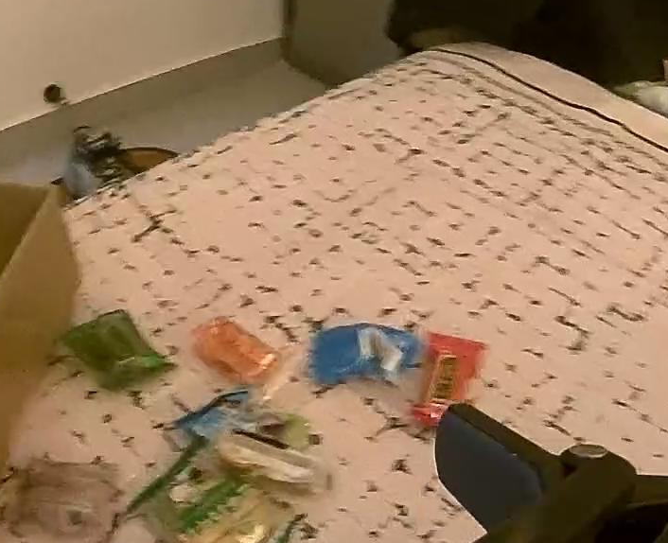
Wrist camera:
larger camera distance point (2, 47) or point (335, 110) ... Point (2, 47).
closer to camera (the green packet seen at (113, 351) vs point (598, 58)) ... The green packet seen at (113, 351).
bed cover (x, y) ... (518, 254)
